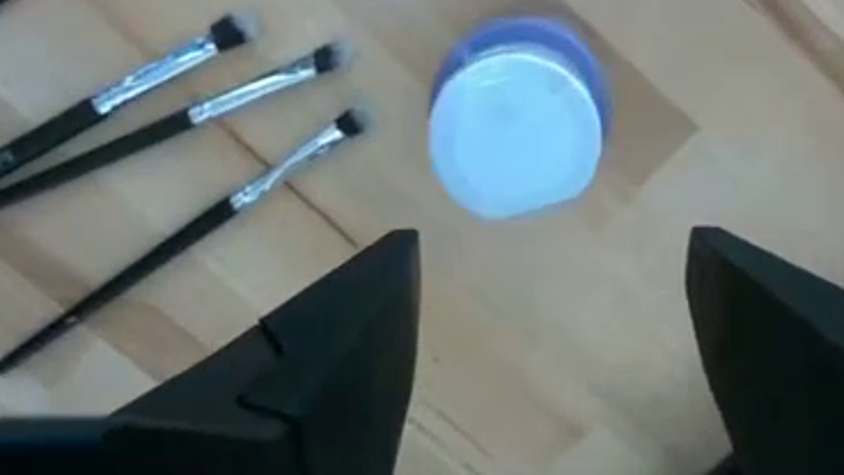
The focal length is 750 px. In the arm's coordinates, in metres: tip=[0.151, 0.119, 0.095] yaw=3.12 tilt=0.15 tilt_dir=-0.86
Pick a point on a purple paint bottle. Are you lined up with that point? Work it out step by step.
Purple paint bottle: at (517, 118)
Going straight down, the gripper lands at: (576, 111)
Gap right in the picture ≈ -0.009 m
Gap up in the picture ≈ 0.020 m
Picture right, in the arm's axes = (cos(yaw), sin(yaw)) = (cos(3.12), sin(3.12)) = (-1.000, 0.022)
Picture up, in the arm's axes = (-sin(yaw), cos(yaw)) = (-0.022, -1.000)
Move = gap right × picture right + gap up × picture up = -0.009 × (-1.000, 0.022) + 0.020 × (-0.022, -1.000) = (0.009, -0.020) m
Target = tip + move = (0.151, 0.119) + (0.009, -0.020) = (0.160, 0.099) m
Length of the move = √(0.009² + (-0.020)²) = 0.022 m
Lined up (within 0.02 m)? 0.022 ≥ 0.02, so no
